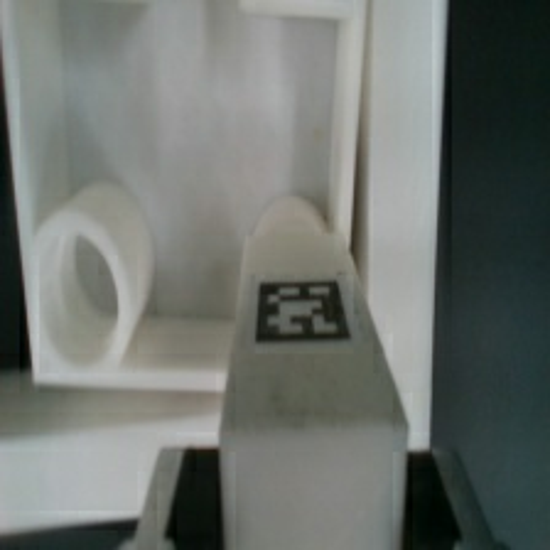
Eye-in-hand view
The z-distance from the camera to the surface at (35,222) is 5.0 inches.
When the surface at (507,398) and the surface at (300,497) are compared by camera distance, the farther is the surface at (507,398).
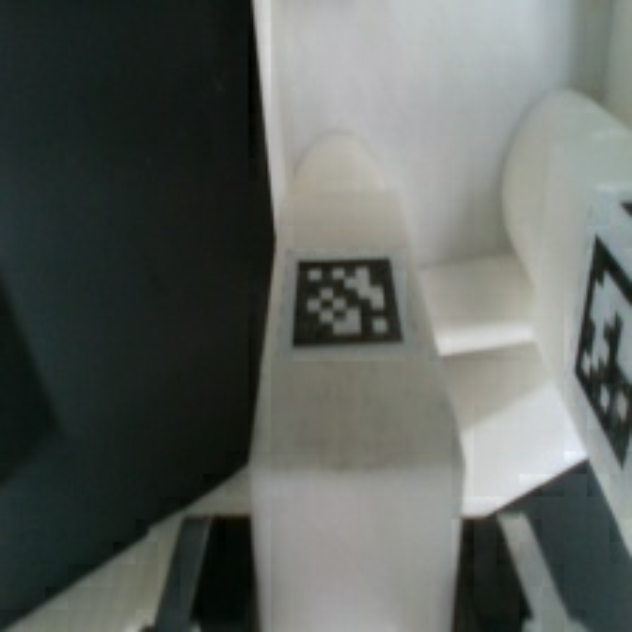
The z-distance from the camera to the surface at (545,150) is 4.9 inches.
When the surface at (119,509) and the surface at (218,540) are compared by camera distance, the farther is the surface at (119,509).
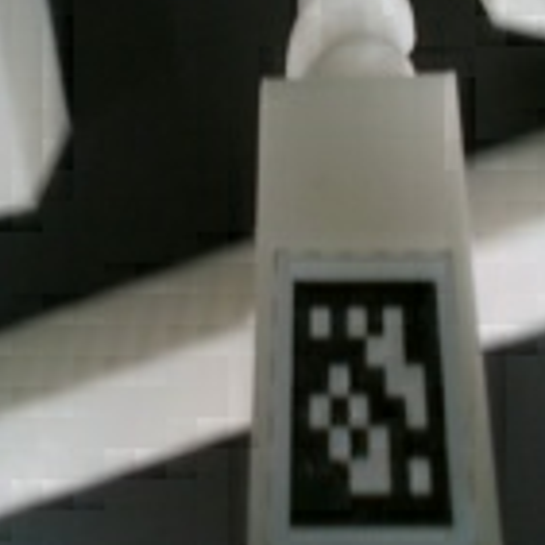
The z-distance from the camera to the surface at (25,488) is 7.8 inches.
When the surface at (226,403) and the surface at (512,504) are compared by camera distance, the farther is the surface at (512,504).
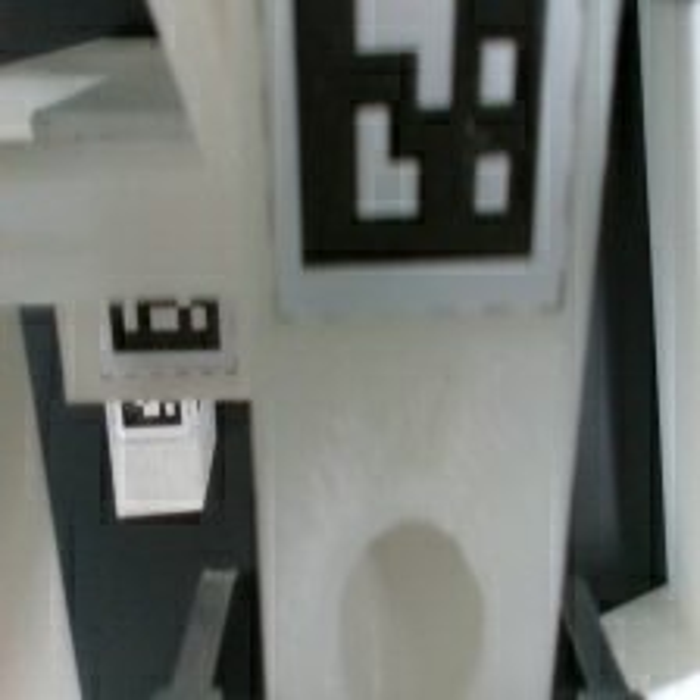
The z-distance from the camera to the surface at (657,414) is 8.4 inches.
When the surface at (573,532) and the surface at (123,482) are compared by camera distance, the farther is the surface at (573,532).
